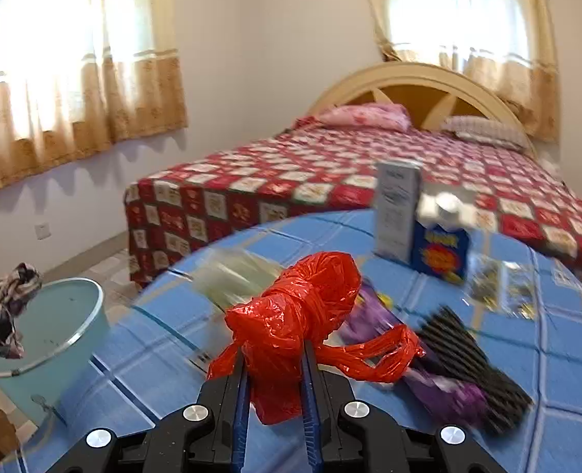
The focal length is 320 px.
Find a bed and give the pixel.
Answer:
[343, 172]

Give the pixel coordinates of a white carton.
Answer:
[396, 213]

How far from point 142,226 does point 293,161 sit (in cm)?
62.1

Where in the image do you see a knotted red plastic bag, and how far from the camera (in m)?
(301, 316), 0.113 m

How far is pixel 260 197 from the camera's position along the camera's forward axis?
79.9 centimetres

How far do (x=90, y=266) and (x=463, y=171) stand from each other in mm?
2034

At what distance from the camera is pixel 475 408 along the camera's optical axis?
164mm

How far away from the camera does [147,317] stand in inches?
11.73

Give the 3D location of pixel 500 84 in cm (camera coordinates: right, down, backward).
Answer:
(160.0, -120.4, -183.9)

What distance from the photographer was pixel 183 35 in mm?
1996

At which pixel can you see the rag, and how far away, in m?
(15, 296), 0.210 m

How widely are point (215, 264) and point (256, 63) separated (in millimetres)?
3060

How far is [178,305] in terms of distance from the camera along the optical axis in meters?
0.317

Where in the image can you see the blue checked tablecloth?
(558,450)

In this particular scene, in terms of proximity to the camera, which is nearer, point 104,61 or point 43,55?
point 43,55

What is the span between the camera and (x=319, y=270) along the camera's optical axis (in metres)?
0.141

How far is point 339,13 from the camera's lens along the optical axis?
2.218 metres

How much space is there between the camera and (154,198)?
1.044 m

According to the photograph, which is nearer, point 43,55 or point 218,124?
point 43,55

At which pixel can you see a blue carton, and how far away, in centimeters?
(442,244), 35.1 centimeters

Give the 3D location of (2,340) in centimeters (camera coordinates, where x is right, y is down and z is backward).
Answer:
(-26.1, 8.6, -18.6)

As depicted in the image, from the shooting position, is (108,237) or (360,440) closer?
(360,440)

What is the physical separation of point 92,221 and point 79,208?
0.134 metres
